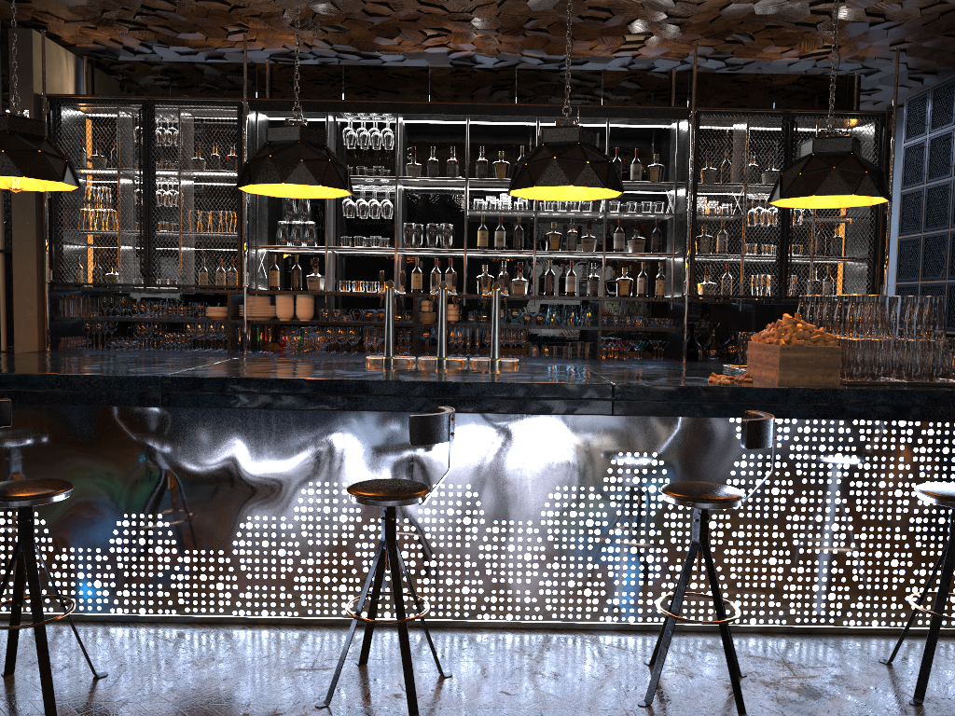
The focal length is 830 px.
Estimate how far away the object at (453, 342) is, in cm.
672.7
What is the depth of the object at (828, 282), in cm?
691.1
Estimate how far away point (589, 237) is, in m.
6.788
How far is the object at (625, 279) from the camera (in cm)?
689.0
